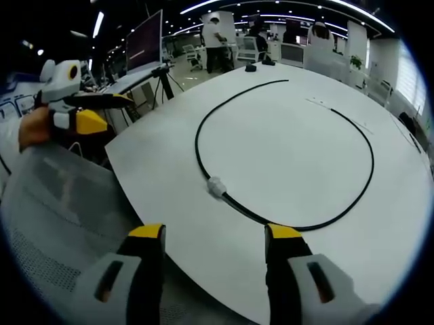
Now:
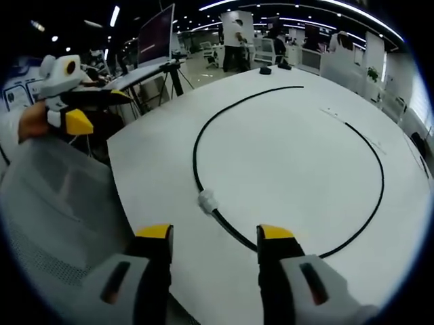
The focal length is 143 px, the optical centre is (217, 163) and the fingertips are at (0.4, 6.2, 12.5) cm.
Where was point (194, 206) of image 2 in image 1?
[203, 193]
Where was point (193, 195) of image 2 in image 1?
[201, 183]
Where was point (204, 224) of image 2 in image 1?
[214, 207]
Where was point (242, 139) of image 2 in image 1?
[238, 131]
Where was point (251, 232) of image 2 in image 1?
[260, 209]
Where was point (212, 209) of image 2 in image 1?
[221, 192]
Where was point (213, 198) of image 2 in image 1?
[221, 182]
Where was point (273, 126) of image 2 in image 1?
[265, 118]
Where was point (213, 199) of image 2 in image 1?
[221, 184]
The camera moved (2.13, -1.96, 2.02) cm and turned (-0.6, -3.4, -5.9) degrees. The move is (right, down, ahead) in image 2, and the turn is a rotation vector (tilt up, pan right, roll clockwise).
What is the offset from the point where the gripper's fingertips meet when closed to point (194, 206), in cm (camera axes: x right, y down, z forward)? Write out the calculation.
Match in image 1: (203, 193)
Lens distortion: small
Corrected for the turn = (203, 193) rotated by (0.6, 3.4, 5.9) degrees = (209, 190)
Disparity in y = 190 - 206 = -16 px
Pixels from centre = 190 - 163 = 27 px
Depth = (focal length * move down - pixels from centre * move ahead) / disparity = (143 * (-1.96) - 27 * 2.02) / (-16) = (-280.28 - 54.54) / (-16) = -334.82 / (-16) = 20.9 cm
Right of the camera ~ -3.5 cm
Down from the camera ~ 6.5 cm
Offset = (right, down, depth) - fingertips = (-3.5, 6.5, 20.9) - (0.4, 6.2, 12.5) = (-3.9, 0.3, 8.4) cm
Between the fingers? no
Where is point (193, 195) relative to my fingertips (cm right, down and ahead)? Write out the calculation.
Match in image 1: (201, 183)
Lens distortion: small
Corrected for the turn = (201, 183) rotated by (0.6, 3.4, 5.9) degrees = (208, 180)
Disparity in x = 208 - 193 = 15 px
Pixels from centre = 208 - 217 = -9 px
Depth = (focal length * move right - pixels from centre * move ahead) / disparity = (143 * 2.13 - (-9) * 2.02) / 15 = (304.59 - (-18.18)) / 15 = 322.77 / 15 = 21.5 cm
Right of the camera = (x - centre x) * depth / focal length = (193 - 217) * 21.5 / 143 = -3.6 cm
Down from the camera = (y - centre y) * depth / focal length = (195 - 163) * 21.5 / 143 = 4.8 cm
Offset = (right, down, depth) - fingertips = (-3.6, 4.8, 21.5) - (0.4, 6.2, 12.5) = (-4.0, -1.4, 9.0) cm
Between the fingers? no
